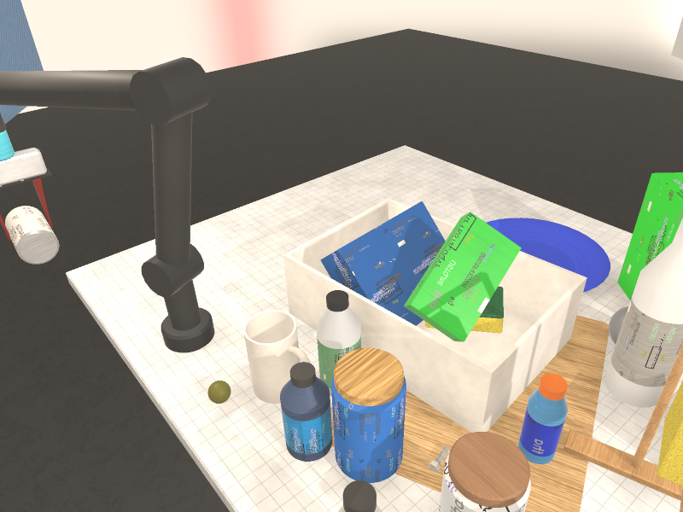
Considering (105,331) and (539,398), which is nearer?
(539,398)

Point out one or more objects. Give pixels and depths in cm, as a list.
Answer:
- bottle (306, 414): 63.7 cm
- jar (369, 414): 58.4 cm

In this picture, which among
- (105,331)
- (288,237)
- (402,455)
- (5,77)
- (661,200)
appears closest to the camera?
(402,455)

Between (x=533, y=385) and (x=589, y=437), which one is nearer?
(x=589, y=437)

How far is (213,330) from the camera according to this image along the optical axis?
0.879 m

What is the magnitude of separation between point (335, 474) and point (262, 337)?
0.218 meters

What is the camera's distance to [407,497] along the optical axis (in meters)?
0.643

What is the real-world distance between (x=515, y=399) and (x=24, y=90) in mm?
799

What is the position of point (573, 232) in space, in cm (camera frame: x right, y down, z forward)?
(46.4, -4.7, 108.4)

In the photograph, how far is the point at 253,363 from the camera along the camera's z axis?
0.737 meters

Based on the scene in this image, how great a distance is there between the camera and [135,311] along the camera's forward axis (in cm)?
95.0

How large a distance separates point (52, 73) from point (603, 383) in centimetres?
87.1

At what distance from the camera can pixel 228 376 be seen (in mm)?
813

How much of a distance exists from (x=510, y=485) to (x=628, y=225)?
7.849 ft

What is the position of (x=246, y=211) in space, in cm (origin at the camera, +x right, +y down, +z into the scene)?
(-21.9, -10.3, 124.3)

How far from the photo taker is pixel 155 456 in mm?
1561

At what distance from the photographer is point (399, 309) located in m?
0.825

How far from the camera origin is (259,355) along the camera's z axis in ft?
2.359
